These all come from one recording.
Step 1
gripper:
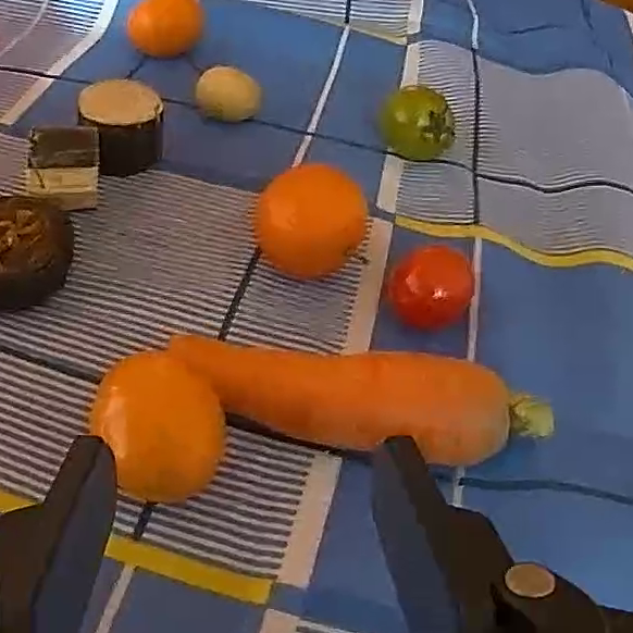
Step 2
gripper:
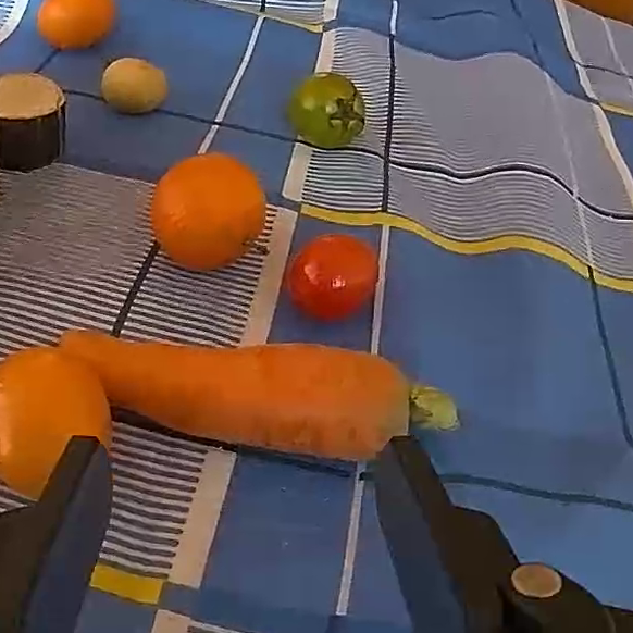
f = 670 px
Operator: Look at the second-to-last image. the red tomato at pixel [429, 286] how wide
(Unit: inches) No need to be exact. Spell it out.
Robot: One inch
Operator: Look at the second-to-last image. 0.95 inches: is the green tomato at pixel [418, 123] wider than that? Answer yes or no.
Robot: Yes
